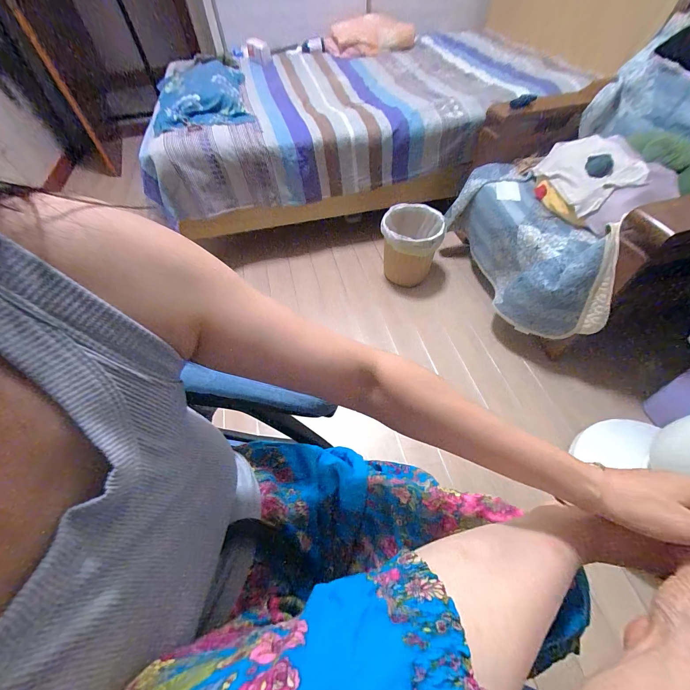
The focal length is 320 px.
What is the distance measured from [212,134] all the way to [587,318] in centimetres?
156.7

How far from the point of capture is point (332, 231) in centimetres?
176.3

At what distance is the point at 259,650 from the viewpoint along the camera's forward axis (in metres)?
0.16

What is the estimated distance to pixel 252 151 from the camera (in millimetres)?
1306

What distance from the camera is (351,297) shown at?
1.63m

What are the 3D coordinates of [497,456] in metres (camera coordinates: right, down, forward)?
(0.142, 0.104, 0.295)

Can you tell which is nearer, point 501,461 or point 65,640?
point 65,640

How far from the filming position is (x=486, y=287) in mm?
1420

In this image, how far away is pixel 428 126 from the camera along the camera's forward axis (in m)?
1.47

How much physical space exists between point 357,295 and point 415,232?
0.41 meters

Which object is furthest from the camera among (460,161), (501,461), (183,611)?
(460,161)

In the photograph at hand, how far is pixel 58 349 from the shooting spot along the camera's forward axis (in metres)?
0.15

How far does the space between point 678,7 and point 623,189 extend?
94.3 centimetres

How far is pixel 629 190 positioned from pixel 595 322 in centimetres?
46.8

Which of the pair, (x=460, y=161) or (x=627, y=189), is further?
(x=460, y=161)

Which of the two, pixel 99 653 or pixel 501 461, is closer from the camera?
pixel 99 653

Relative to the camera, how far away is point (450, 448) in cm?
32.0

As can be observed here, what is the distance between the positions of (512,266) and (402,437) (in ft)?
2.63

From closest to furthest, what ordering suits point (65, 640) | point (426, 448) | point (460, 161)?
point (65, 640) → point (426, 448) → point (460, 161)

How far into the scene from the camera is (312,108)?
1.36 metres

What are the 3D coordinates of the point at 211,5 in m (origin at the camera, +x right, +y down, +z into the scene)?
(-0.714, -1.817, 1.688)

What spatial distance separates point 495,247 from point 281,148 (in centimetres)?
97.8

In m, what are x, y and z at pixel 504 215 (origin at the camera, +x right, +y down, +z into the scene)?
(0.646, -0.526, 1.282)
